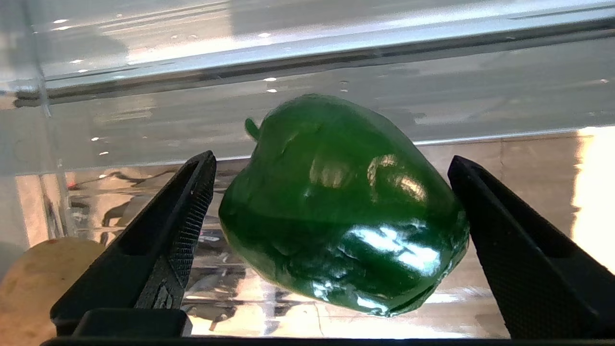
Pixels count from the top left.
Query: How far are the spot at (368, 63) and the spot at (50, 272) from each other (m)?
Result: Around 0.227 m.
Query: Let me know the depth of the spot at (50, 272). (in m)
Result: Around 0.159 m.
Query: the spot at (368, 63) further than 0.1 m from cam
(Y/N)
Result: Y.
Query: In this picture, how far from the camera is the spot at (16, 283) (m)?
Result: Around 0.156 m.
